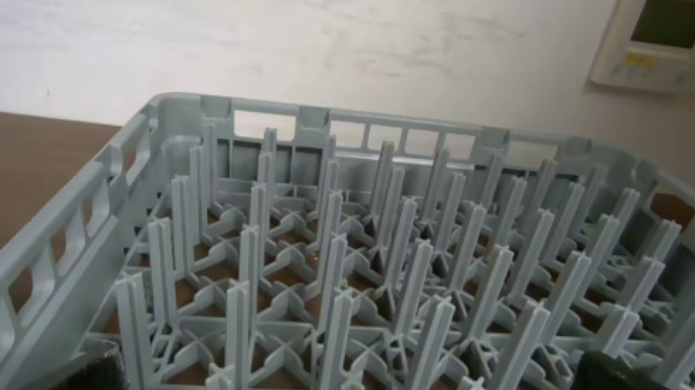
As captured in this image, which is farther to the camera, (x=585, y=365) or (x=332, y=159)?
(x=332, y=159)

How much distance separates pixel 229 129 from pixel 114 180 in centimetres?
15.5

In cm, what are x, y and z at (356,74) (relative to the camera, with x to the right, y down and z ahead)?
(1.2, -15.2, 58.5)

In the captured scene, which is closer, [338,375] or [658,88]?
[338,375]

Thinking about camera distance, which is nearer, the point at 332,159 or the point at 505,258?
the point at 505,258

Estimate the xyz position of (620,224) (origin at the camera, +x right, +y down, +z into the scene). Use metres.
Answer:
(0.259, 0.028, 0.435)

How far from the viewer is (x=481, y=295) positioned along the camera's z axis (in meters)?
0.317

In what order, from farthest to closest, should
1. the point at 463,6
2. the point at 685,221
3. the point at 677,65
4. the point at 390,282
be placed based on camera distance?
the point at 677,65 > the point at 463,6 > the point at 685,221 > the point at 390,282

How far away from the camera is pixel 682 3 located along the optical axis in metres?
0.557

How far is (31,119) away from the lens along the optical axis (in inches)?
22.97

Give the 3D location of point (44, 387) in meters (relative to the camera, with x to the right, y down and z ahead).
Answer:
(-0.048, 0.030, 0.071)

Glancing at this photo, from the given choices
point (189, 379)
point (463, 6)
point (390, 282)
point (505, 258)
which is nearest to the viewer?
point (189, 379)

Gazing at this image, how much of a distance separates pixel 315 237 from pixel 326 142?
4.14 inches

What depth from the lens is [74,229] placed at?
0.910 feet

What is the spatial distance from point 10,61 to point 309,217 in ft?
1.455

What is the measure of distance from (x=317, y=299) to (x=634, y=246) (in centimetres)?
34.1

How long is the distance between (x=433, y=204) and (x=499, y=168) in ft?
0.266

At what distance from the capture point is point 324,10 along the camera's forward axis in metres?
0.550

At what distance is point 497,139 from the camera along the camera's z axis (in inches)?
18.80

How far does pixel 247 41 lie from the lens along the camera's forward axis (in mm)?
563

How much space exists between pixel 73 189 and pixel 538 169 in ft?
1.448

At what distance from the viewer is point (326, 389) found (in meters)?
0.266

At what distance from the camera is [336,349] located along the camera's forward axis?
0.252 m
